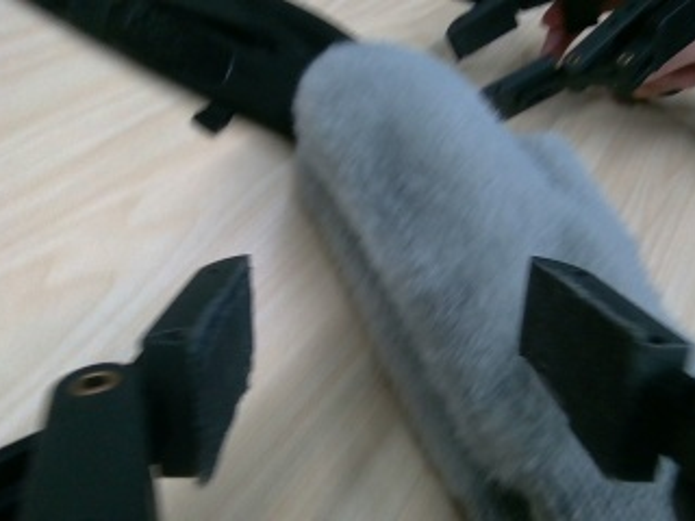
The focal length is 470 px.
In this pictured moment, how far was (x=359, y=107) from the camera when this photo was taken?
0.533ft

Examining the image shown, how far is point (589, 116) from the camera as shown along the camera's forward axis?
11.93 inches

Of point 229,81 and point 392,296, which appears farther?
point 229,81

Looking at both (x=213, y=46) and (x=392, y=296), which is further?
(x=213, y=46)

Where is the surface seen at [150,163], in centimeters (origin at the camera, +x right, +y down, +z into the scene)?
(-8.5, -4.2, 20.4)

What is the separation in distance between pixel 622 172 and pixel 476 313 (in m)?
0.20

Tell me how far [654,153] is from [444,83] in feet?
0.70

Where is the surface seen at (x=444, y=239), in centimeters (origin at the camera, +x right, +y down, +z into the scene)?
(3.0, -0.7, 14.8)

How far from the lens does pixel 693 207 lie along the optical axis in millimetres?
280

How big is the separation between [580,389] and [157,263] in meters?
0.15

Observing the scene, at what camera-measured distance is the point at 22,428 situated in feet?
0.47

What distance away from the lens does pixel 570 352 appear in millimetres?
85

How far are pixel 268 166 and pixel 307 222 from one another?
0.114 feet

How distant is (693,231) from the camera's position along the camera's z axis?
26.9cm

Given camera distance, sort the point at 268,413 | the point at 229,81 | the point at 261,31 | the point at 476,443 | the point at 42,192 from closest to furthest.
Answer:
1. the point at 476,443
2. the point at 268,413
3. the point at 42,192
4. the point at 229,81
5. the point at 261,31

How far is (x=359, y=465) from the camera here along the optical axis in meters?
0.16

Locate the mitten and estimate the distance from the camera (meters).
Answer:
(474, 261), 0.144 meters

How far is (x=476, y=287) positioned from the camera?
5.62 inches
